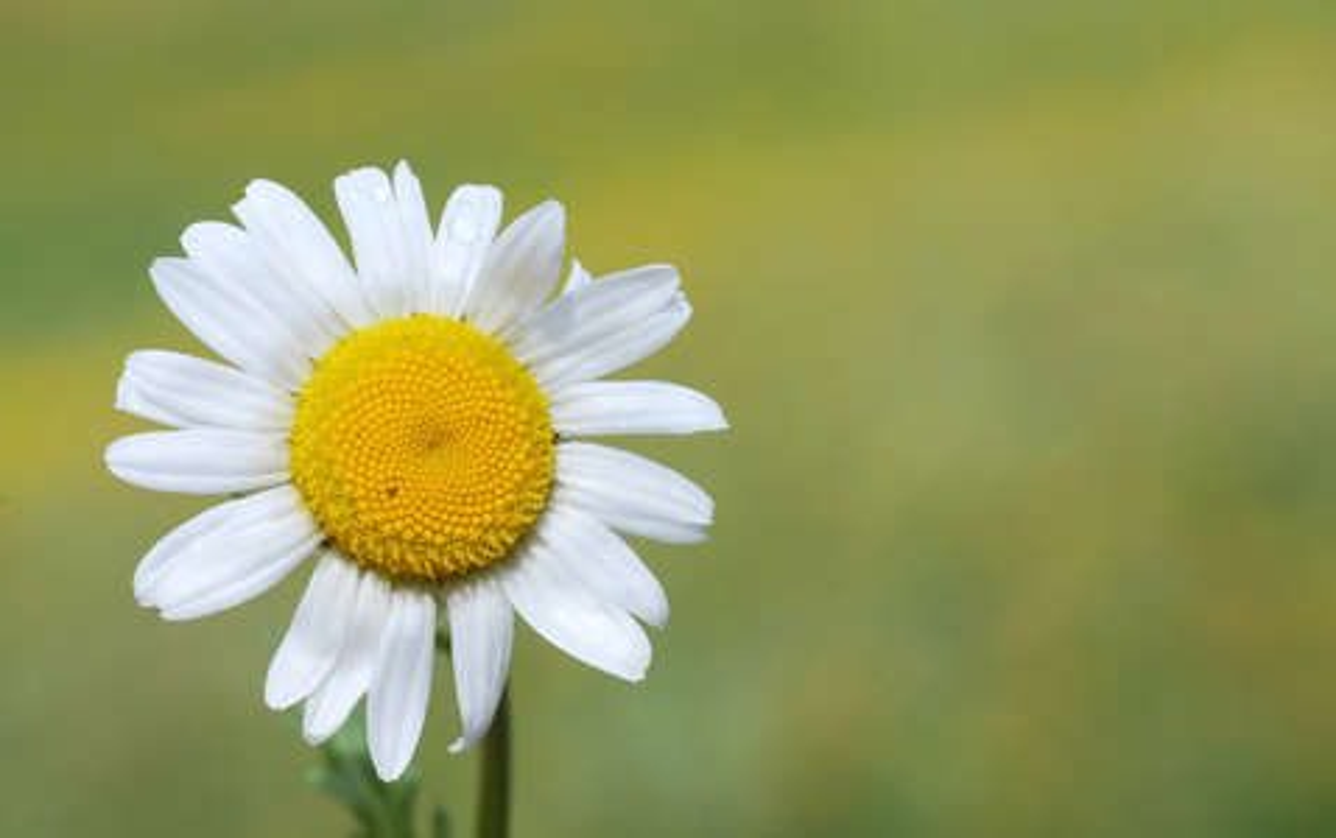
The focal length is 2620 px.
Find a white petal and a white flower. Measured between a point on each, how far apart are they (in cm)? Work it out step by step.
White petal: at (401, 682), depth: about 16.6 cm
White flower: at (409, 445), depth: about 16.7 cm
Gap across the image: about 1.5 cm
Depth gap = 16.7 - 16.6 = 0.1 cm
Distance = sqrt(gap across the image^2 + depth gap^2) = sqrt(1.5^2 + 0.1^2) = 1.5 cm
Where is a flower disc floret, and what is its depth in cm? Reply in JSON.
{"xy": [423, 448], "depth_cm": 16.7}
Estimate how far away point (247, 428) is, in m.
0.166
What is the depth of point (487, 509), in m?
0.167
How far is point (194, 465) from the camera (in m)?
0.164
